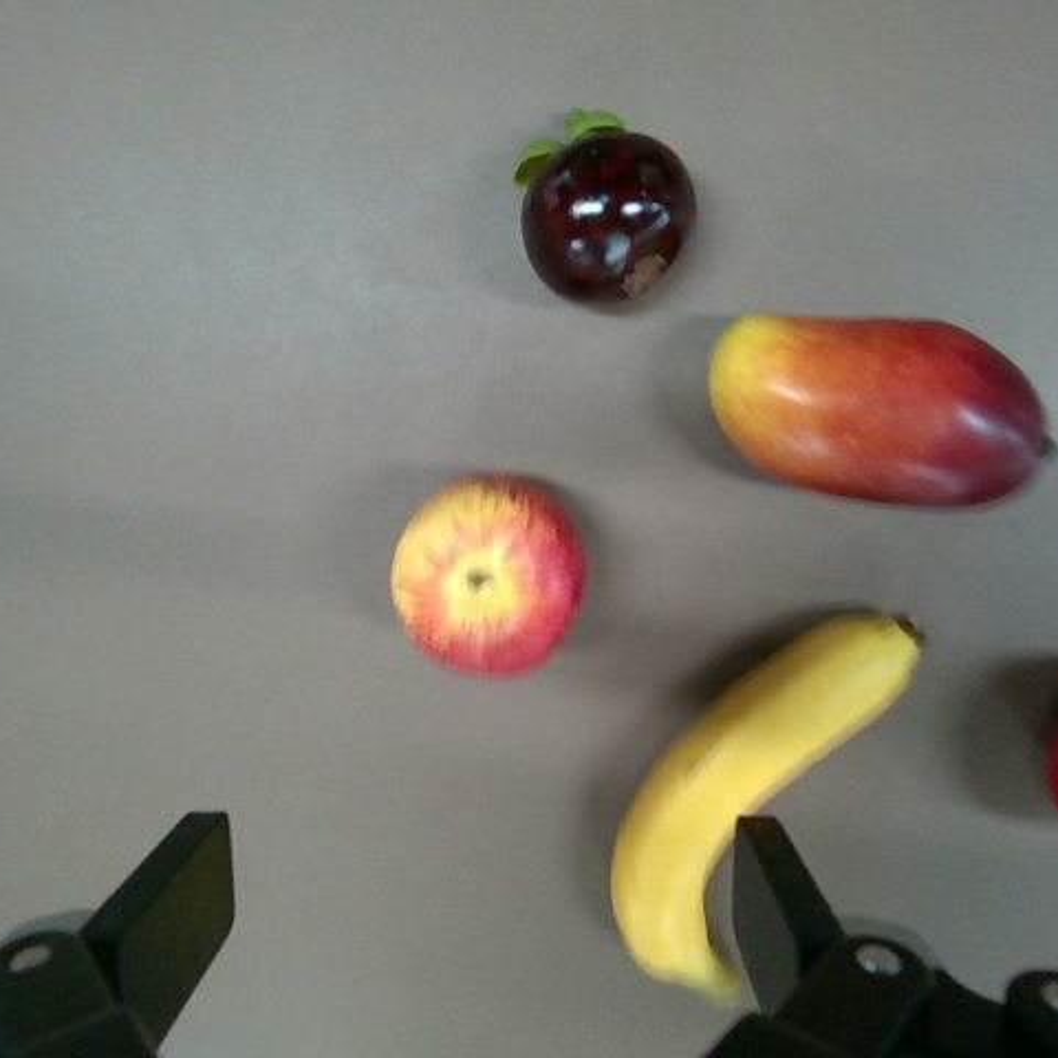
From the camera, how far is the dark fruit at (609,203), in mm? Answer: 284 mm
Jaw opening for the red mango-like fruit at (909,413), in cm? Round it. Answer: 6 cm
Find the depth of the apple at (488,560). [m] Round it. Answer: 0.30 m
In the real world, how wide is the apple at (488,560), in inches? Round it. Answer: 3 in
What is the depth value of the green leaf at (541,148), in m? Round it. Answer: 0.30 m
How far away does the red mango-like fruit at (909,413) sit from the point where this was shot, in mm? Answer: 284 mm
